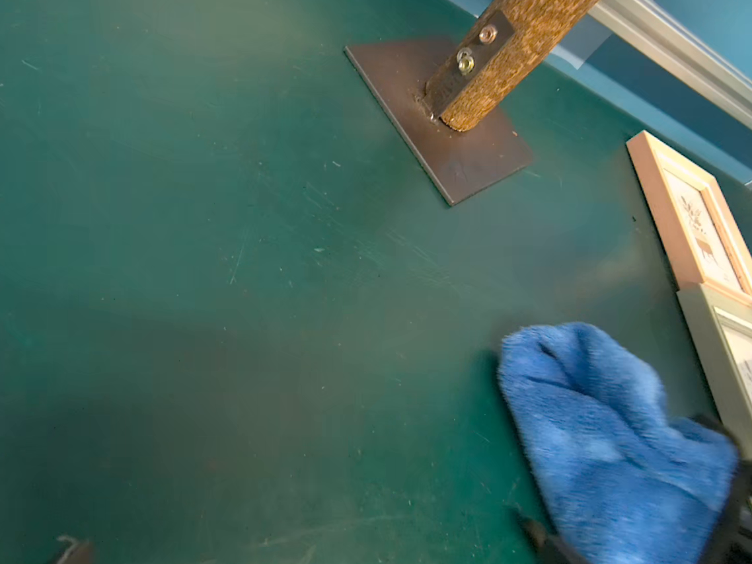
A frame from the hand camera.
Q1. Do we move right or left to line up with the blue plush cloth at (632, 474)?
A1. Right

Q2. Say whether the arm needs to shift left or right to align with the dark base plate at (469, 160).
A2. Right

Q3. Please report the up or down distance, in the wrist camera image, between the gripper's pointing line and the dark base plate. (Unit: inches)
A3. Up by 0.4 inches

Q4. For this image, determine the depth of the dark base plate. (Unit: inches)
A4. ~13.2 inches

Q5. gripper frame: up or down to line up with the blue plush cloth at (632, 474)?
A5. Down

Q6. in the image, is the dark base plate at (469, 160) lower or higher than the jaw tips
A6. Higher

